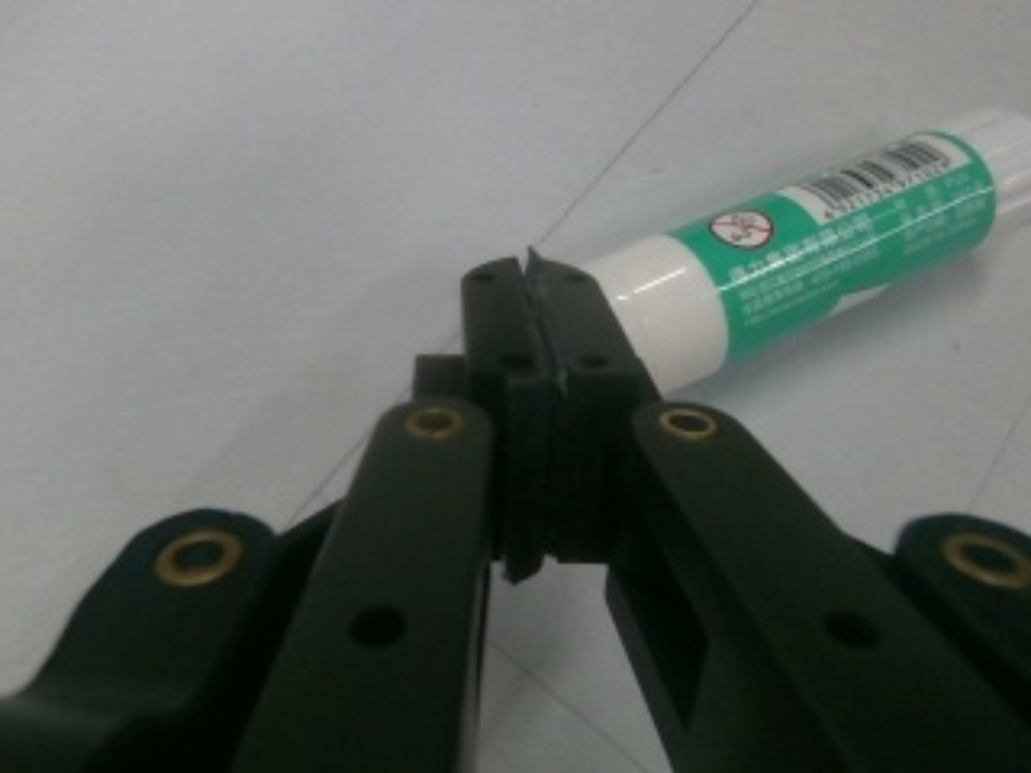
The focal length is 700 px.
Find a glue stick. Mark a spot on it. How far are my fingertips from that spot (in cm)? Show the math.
Where the fingertips would meet: pixel (504, 356), depth ~ 10.8 cm
Glue stick: pixel (732, 281), depth ~ 11.0 cm
Ahead = object depth - fingertip depth = 11.0 - 10.8 = 0.2 cm
Right of the fingertips ~ 3.6 cm
Down from the fingertips ~ -1.2 cm
Total distance = sqrt(ahead**2 + right**2 + down**2) = sqrt(0.2**2 + 3.6**2 + (-1.2)**2) = 3.8 cm
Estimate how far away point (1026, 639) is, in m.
0.055
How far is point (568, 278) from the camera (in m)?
0.104
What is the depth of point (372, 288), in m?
0.134
